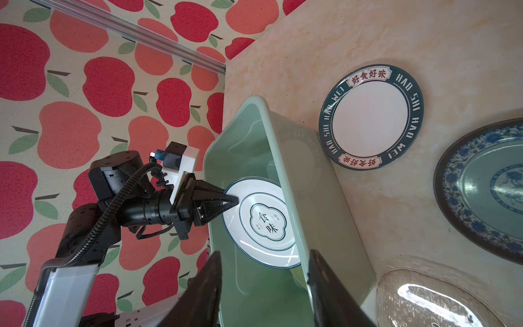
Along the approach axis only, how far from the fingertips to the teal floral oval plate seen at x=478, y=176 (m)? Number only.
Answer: 0.141
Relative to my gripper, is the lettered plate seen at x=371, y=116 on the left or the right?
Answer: right
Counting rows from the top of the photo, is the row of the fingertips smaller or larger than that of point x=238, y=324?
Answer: smaller
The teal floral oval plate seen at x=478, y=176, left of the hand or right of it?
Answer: right
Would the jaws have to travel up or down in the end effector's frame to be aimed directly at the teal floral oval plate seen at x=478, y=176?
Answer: down
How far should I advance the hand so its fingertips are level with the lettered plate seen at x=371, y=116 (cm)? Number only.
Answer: 27.9
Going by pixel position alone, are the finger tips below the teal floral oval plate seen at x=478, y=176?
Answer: yes
